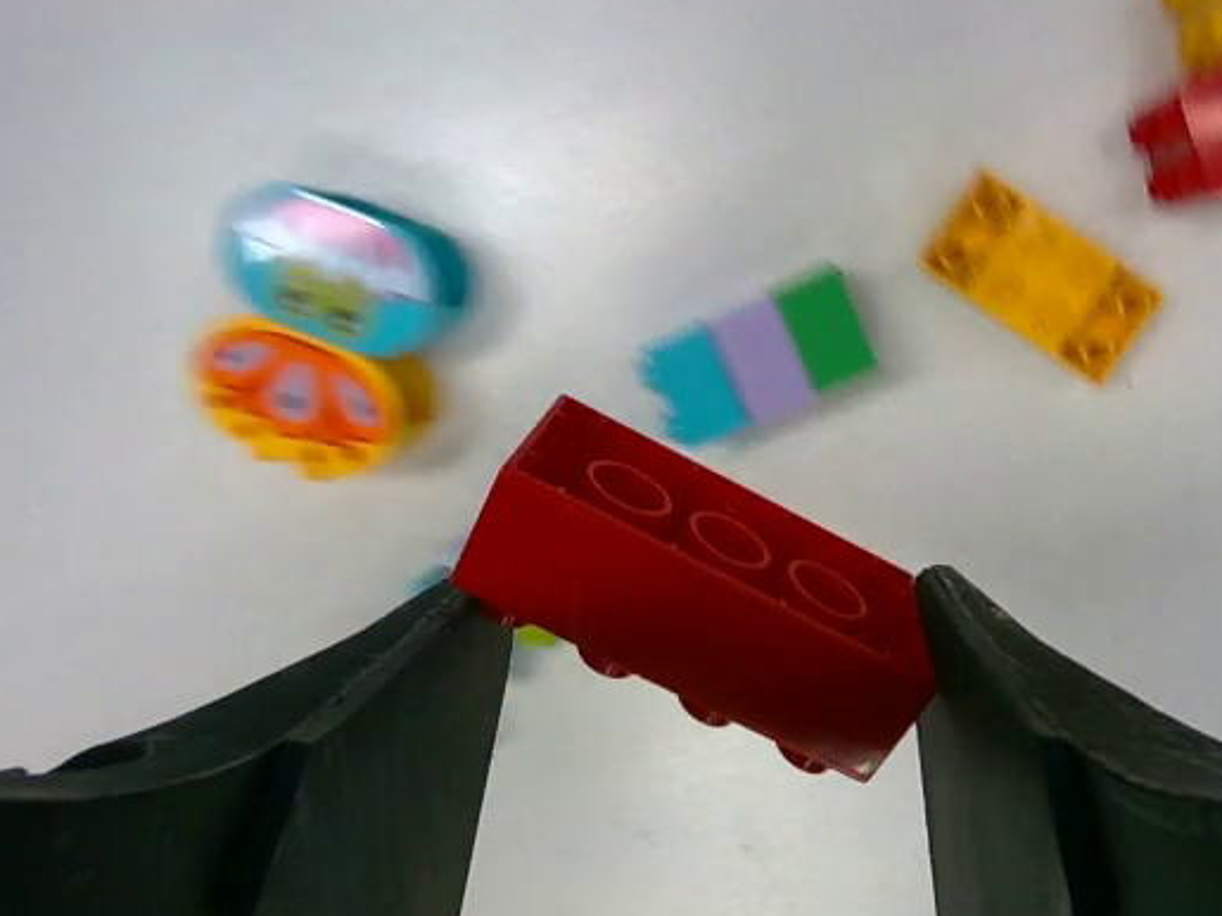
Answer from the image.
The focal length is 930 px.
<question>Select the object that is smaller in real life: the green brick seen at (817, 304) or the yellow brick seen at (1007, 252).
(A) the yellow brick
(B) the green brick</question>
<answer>(B) the green brick</answer>
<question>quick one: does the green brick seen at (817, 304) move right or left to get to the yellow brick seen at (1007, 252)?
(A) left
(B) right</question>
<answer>(B) right</answer>
